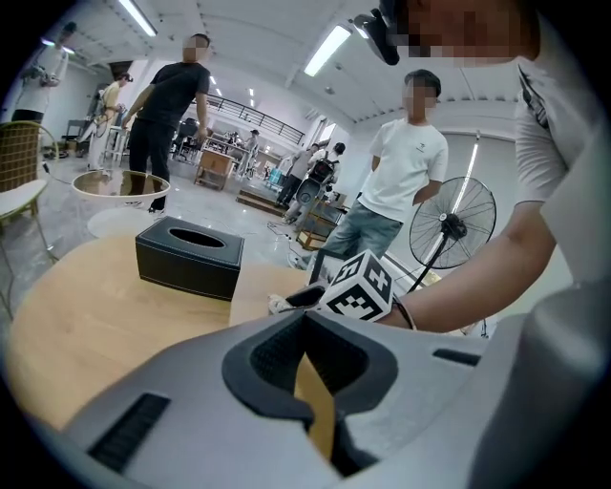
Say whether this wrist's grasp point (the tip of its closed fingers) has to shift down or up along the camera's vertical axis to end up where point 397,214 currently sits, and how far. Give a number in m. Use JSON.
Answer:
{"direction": "up", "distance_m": 0.207}

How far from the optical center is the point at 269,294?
1.148ft

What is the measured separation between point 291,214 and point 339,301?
2613mm

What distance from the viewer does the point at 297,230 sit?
252.9cm

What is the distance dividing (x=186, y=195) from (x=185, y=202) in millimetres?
354

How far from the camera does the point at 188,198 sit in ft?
5.81

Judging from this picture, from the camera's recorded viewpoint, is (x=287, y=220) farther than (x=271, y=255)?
Yes

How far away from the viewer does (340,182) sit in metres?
3.16

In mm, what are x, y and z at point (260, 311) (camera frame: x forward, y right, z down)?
(291, -93, 157)

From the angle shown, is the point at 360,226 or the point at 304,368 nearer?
the point at 304,368

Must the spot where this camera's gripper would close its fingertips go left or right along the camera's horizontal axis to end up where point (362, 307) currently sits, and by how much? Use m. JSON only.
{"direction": "right", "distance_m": 0.064}

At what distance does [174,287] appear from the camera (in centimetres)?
22.5

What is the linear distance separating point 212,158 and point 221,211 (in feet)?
4.78

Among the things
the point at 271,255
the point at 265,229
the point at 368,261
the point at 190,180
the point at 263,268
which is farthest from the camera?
the point at 190,180

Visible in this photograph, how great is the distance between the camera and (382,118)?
221.9 centimetres

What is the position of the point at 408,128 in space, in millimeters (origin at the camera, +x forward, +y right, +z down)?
(625, 640, -681)

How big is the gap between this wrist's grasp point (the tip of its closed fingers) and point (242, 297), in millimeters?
253

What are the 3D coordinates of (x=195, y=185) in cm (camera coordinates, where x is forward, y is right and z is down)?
(241.5, -216.7, -110.3)

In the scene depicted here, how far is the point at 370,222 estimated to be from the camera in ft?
2.74

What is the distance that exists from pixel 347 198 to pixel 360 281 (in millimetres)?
2969

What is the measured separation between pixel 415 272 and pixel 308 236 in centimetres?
149.5

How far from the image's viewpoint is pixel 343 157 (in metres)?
3.25

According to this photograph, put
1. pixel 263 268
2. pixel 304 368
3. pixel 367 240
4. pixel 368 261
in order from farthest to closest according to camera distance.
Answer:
pixel 367 240, pixel 263 268, pixel 304 368, pixel 368 261

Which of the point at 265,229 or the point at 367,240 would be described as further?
the point at 265,229

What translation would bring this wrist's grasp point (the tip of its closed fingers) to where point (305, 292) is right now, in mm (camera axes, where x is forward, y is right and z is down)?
(174, -3, 54)

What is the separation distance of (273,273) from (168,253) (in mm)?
293

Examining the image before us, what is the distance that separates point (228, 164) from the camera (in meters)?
2.56
